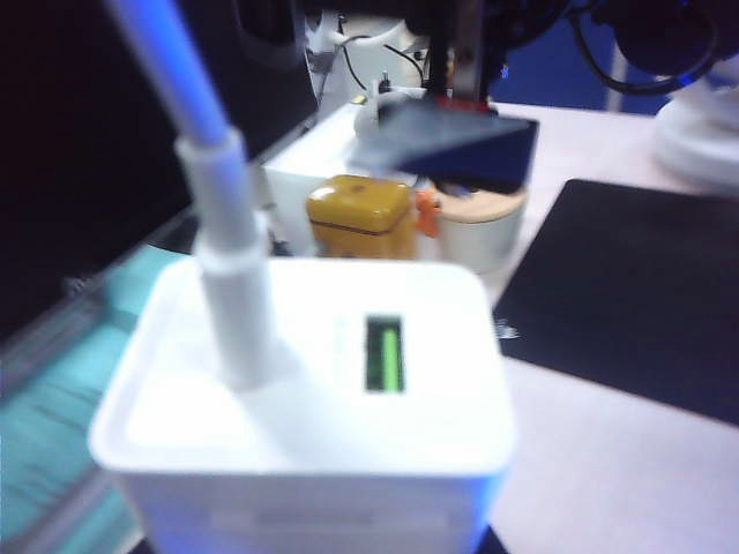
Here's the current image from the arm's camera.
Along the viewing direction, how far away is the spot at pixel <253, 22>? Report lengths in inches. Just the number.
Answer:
8.8
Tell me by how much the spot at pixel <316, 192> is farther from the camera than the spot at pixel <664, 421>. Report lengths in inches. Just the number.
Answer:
2.6
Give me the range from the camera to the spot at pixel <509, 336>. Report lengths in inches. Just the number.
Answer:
18.5
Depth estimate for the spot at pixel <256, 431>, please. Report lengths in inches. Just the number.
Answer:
2.1
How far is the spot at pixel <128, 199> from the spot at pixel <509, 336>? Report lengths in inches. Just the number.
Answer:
12.8
